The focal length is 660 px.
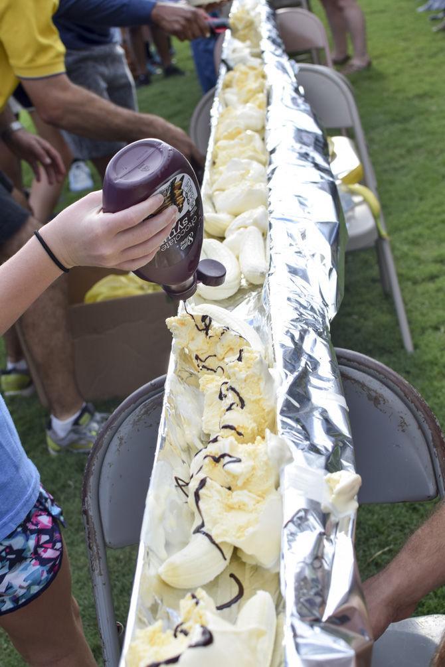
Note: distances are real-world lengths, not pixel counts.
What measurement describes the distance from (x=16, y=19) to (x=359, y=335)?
1.76 m

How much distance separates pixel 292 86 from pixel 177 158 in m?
1.45

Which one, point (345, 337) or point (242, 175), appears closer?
point (242, 175)

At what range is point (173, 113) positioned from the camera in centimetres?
605

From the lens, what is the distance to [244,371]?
109 centimetres

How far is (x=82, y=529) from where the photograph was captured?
7.48 feet

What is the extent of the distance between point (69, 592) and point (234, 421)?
0.65m

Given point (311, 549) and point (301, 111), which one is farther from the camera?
point (301, 111)

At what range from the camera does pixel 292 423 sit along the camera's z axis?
100 cm

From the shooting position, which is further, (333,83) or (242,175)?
(333,83)

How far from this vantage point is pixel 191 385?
1.26 meters

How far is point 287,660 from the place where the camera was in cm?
69

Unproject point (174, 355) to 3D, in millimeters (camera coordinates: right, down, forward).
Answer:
(-94, 43, 1273)

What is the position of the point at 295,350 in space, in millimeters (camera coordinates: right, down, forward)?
(130, 31, 1163)

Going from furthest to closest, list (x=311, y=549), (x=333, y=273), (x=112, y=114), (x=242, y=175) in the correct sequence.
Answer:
1. (x=112, y=114)
2. (x=242, y=175)
3. (x=333, y=273)
4. (x=311, y=549)

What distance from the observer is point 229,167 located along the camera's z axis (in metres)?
1.96

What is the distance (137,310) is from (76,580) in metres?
1.02

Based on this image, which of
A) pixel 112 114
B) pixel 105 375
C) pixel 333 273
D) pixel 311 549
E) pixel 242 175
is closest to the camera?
pixel 311 549

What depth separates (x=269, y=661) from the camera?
2.51ft

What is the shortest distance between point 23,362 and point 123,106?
1422mm

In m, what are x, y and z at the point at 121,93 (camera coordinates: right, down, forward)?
(-0.52, -1.24, 3.38)

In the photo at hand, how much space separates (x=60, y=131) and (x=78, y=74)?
0.83m

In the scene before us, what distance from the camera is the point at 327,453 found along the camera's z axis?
946 millimetres
